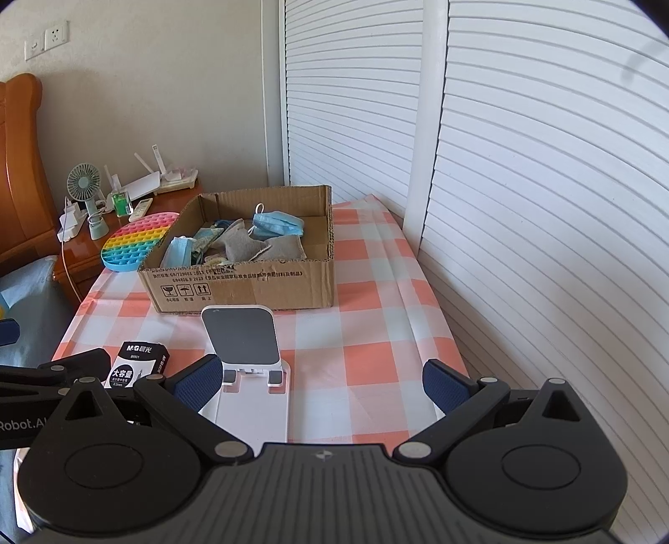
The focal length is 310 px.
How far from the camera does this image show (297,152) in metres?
1.006

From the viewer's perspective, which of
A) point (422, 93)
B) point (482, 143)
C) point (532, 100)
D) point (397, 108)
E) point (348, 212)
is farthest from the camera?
point (348, 212)

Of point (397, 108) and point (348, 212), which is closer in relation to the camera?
point (397, 108)

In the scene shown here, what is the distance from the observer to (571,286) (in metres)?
0.285

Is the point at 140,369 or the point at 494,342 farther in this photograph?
the point at 494,342

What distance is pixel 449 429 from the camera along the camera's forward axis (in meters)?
0.063

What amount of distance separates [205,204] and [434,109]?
0.439 meters

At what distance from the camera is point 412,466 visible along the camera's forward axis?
0.174 ft

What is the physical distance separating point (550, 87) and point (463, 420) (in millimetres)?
365

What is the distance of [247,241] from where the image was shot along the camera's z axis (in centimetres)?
44.5

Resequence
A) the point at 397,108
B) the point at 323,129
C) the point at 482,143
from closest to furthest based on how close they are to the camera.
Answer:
the point at 482,143 → the point at 397,108 → the point at 323,129

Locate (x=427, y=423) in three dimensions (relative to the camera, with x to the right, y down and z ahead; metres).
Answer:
(0.104, 0.136, 0.277)

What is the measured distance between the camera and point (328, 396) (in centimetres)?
30.9

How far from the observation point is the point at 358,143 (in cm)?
67.6

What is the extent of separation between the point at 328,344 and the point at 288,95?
937 millimetres

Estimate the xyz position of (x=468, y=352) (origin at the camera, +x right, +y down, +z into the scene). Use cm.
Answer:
(25.5, 11.4, 49.6)

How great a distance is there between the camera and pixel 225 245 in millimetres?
446

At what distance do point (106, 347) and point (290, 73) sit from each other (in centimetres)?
96.5

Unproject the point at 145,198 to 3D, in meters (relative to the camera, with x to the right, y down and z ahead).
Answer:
(-0.567, -0.282, 0.853)

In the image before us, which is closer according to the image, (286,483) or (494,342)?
(286,483)

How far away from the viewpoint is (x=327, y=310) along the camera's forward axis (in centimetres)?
40.7

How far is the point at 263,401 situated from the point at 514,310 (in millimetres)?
352

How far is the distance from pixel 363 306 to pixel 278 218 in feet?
0.680
